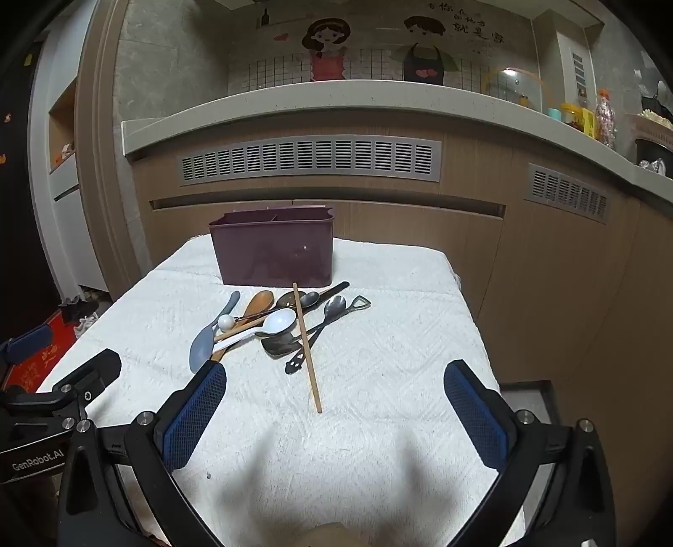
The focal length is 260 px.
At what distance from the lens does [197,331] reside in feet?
0.974

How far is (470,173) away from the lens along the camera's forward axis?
0.404 m

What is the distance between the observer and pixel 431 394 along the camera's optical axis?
219 millimetres

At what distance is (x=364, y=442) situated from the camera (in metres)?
0.181

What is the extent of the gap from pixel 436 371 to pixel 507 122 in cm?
43.4

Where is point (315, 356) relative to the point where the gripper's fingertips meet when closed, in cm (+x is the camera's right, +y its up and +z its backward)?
(-2.3, -3.9, -14.0)

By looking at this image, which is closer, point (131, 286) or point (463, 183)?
point (463, 183)

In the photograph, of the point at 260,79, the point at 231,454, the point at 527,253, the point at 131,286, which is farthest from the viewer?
the point at 260,79

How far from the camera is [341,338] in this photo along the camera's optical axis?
0.960 ft

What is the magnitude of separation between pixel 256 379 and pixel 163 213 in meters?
0.580

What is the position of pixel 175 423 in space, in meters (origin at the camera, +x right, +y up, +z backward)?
(-0.052, -0.045, -0.064)

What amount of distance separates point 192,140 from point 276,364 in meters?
0.530

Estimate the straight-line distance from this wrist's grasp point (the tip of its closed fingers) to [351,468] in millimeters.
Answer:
108

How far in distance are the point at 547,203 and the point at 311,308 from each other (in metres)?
0.515

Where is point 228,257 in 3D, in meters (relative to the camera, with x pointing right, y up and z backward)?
(-0.158, 0.041, -0.359)

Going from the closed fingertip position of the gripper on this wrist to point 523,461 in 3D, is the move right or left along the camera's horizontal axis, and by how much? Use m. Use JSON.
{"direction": "right", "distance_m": 0.050}

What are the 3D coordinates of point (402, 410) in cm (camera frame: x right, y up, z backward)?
(5.9, -11.1, -20.6)

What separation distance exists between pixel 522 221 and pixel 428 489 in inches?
20.03

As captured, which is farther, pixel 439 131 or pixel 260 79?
pixel 260 79

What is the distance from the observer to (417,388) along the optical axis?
8.92 inches

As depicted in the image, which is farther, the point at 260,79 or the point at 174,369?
the point at 260,79

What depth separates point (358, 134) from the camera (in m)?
0.413

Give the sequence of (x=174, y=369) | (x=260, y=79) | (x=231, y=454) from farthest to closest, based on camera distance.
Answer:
1. (x=260, y=79)
2. (x=174, y=369)
3. (x=231, y=454)

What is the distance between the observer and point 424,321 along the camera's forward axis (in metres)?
0.311

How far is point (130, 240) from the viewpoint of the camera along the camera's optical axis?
557mm

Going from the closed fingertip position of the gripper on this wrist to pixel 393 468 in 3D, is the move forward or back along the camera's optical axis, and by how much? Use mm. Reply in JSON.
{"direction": "forward", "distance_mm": 29}

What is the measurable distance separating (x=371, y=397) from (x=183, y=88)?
1.036 m
